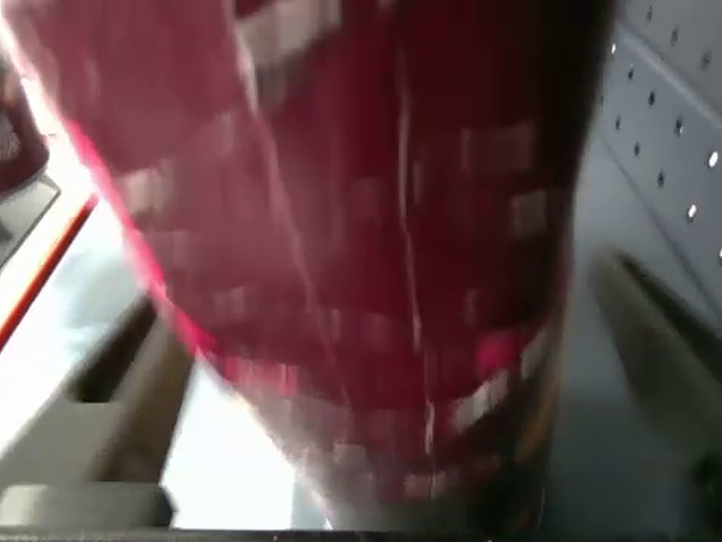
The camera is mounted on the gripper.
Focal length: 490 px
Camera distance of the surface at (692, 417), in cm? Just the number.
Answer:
8.0
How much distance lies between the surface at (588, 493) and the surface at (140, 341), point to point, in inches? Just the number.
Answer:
5.7
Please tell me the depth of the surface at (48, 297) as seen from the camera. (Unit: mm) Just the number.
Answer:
225
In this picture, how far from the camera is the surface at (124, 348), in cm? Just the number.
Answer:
8.8
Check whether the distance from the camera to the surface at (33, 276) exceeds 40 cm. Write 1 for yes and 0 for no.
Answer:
0
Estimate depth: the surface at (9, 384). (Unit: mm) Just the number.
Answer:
199
